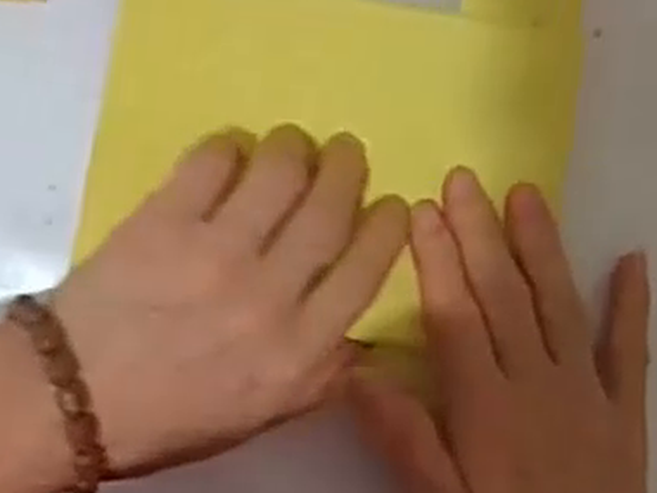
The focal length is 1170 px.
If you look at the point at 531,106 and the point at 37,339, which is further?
the point at 531,106

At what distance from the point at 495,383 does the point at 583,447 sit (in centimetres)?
3.5

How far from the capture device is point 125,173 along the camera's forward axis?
38.6 cm

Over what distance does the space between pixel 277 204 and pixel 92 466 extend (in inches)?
3.64

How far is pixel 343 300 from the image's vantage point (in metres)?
0.362

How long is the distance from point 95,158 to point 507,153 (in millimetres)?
140

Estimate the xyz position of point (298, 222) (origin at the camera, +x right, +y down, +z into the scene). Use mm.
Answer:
(-9, -8, 355)

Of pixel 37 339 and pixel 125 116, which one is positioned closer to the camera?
pixel 37 339

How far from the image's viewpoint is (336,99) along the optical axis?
40.3cm

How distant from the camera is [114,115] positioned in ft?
1.272

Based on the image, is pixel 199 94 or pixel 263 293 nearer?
pixel 263 293

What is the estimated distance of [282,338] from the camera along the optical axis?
0.344m

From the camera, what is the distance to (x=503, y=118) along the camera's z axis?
406 millimetres

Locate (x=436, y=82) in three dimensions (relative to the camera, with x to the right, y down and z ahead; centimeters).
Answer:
(3.8, -5.8, 40.8)

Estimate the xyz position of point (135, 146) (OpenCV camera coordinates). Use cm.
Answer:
(-6.5, -3.4, 38.7)

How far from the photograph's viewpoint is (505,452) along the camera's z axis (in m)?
0.376

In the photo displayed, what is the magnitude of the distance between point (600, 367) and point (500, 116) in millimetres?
92

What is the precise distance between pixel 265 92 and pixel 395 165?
0.051 metres

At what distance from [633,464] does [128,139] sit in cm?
19.9

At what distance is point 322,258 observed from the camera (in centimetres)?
35.7

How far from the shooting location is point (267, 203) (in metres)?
0.351
